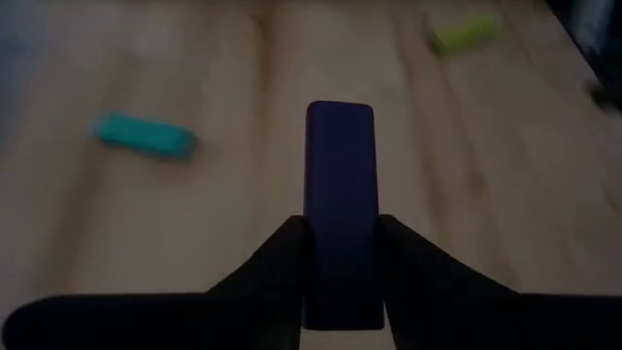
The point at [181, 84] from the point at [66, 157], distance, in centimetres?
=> I get 11.2 cm.
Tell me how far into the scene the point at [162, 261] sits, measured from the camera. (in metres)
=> It's 0.210 m away.
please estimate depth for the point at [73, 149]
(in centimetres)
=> I'd say 25.4 cm.
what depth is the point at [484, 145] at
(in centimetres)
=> Maybe 26.2 cm.
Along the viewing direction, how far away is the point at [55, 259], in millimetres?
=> Depth: 210 mm.
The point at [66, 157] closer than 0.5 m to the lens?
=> yes
